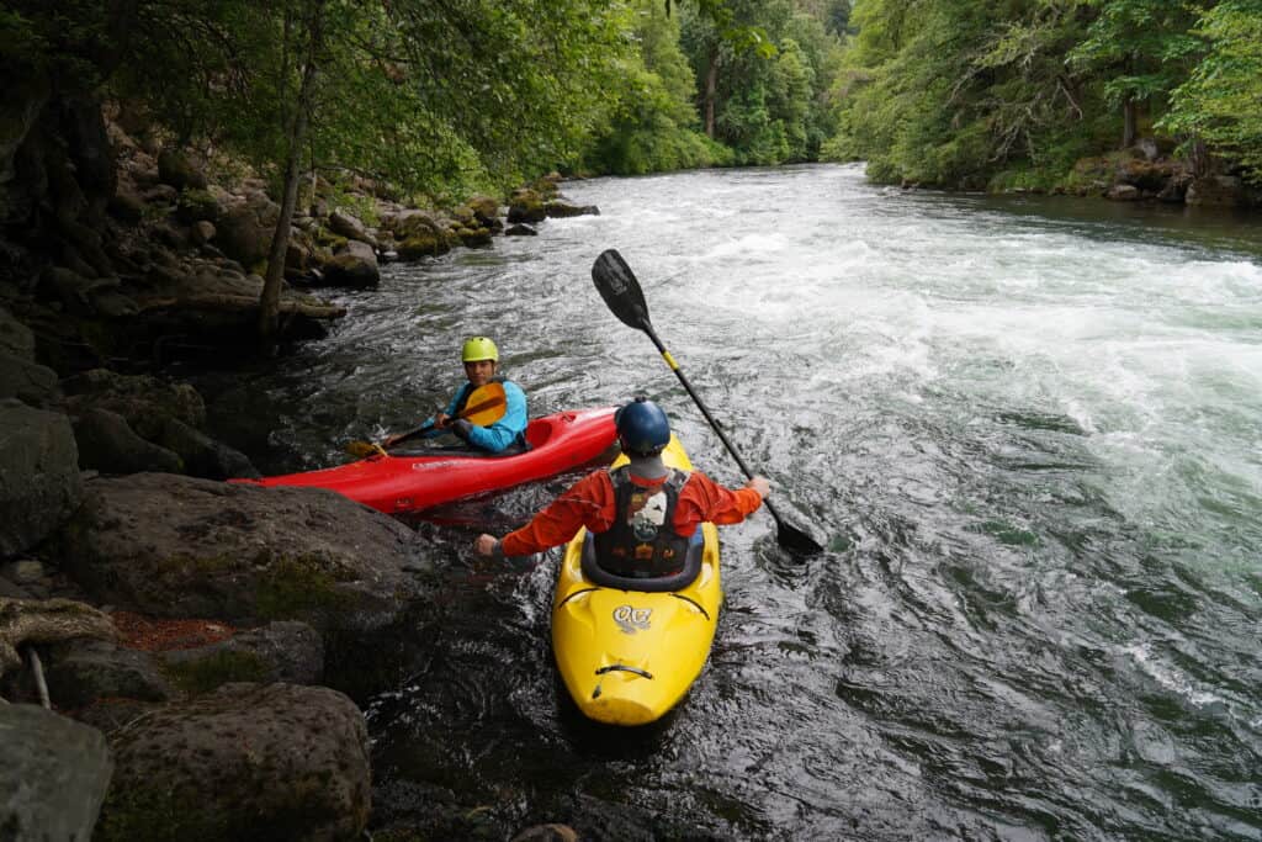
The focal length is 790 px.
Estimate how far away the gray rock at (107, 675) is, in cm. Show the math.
Edge pixels: (47, 684), (165, 675)
True span: about 30.7 cm
Span in the image = sqrt((165 - 47)^2 + (684 - 675)^2) = 118 px
Distance = focal length * true span / span in the image = 790 * 30.7 / 118 = 205.5 cm
